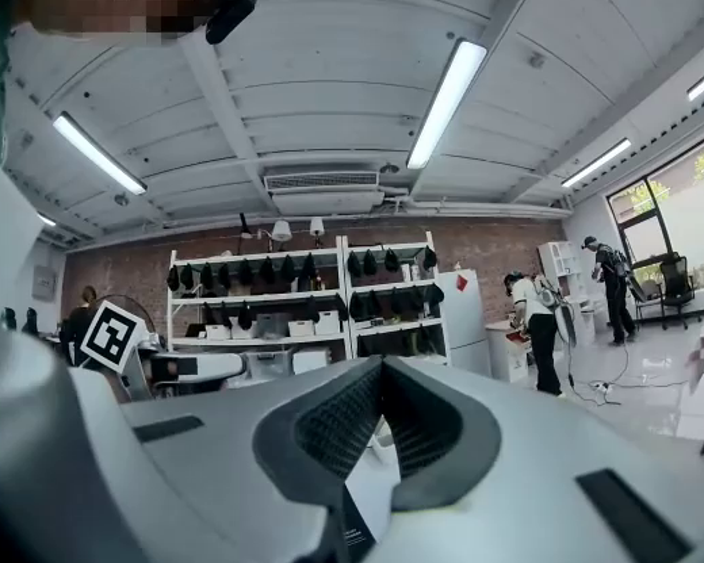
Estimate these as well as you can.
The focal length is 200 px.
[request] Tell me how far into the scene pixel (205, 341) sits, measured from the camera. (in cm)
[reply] 206.3 cm
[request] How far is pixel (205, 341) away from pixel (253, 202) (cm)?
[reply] 213.7 cm
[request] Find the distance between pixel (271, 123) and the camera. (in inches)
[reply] 64.7 in
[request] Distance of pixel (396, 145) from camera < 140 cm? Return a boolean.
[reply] False
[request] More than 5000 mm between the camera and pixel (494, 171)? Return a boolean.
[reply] False
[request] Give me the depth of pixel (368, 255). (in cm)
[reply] 219.0 cm
